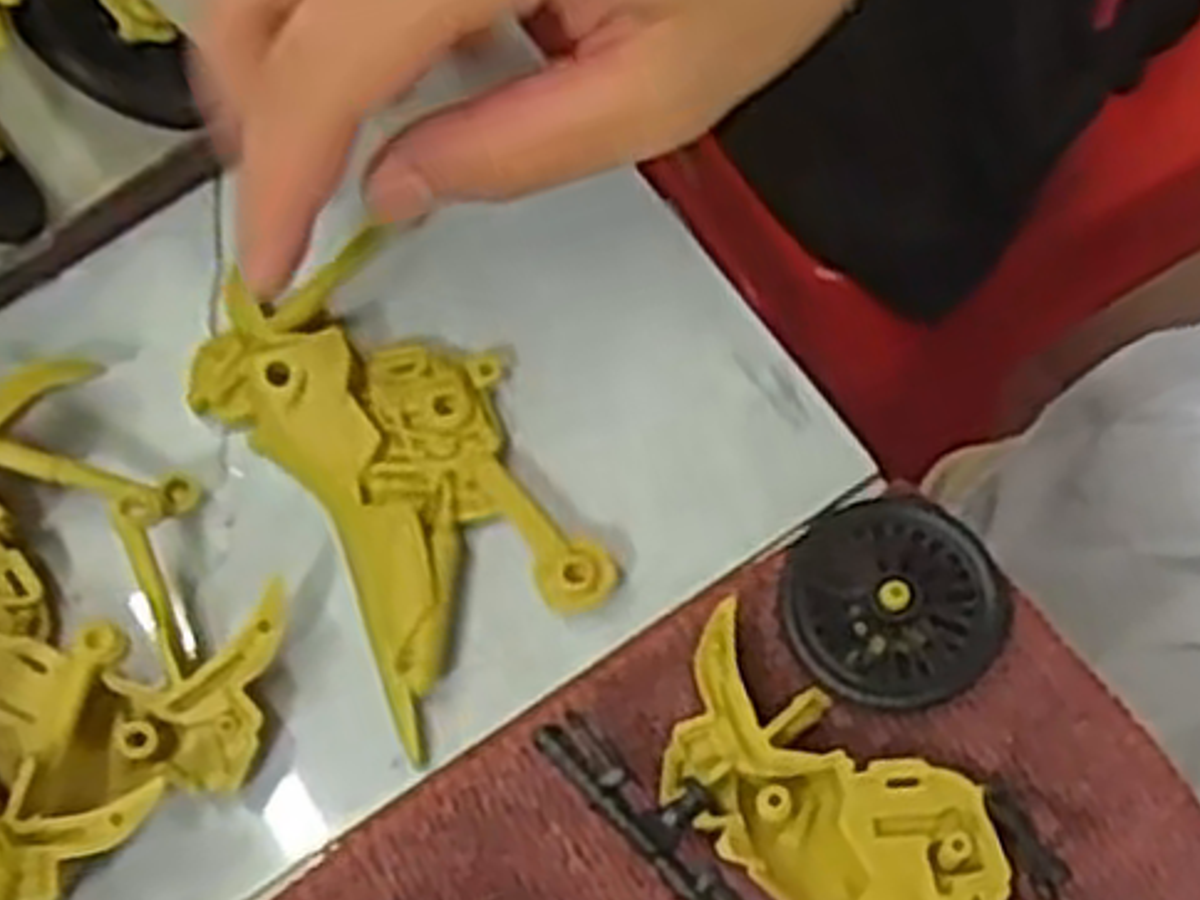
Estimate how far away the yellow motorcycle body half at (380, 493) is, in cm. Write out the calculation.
Opposite edges: (370, 229), (418, 768)
Real span ~ 9.8 cm
Apparent span = sqrt((418 - 370)**2 + (768 - 229)**2) = 541 px
Focal length ~ 1720 px
Depth = focal length * real span / apparent span = 1720 * 9.8 / 541 = 31.2 cm
